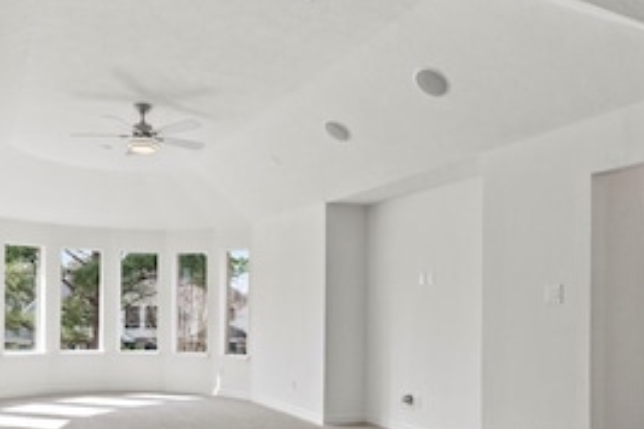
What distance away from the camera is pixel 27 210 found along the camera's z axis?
31.6 feet

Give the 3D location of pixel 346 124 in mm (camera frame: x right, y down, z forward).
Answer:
(190, -714, 6066)

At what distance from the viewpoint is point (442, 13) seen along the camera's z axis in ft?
14.0

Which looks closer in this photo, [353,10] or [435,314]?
[353,10]

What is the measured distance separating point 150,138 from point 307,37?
2.07 meters

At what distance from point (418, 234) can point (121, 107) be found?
3.01 meters

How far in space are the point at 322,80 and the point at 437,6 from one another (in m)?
1.54

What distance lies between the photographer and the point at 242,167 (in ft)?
26.6

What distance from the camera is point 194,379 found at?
10.3 metres

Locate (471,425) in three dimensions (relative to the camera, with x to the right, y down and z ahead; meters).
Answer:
(1.29, 1.84, 6.18)

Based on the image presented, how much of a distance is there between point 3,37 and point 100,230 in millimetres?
6429

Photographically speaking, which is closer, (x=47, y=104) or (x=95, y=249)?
(x=47, y=104)

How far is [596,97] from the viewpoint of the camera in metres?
4.37

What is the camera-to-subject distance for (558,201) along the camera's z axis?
15.8 feet

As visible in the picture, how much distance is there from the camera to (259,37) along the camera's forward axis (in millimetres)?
4829

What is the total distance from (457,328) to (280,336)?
288 cm

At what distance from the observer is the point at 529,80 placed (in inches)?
176

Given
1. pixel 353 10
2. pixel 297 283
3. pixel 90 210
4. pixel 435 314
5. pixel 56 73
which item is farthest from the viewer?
pixel 90 210

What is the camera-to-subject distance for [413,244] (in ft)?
23.8

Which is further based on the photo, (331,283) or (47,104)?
(331,283)

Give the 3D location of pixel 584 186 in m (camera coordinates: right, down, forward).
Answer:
(1.63, -0.16, 4.63)

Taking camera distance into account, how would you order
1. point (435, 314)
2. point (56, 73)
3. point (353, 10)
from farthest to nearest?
1. point (435, 314)
2. point (56, 73)
3. point (353, 10)

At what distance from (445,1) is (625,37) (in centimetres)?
96
